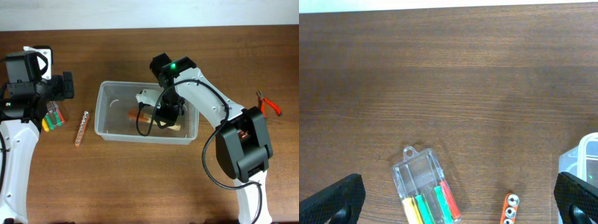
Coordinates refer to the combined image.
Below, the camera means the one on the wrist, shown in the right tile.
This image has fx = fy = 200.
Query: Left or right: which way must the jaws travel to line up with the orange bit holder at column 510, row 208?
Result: right
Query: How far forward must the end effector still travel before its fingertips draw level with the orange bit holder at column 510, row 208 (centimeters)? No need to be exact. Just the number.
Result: 12
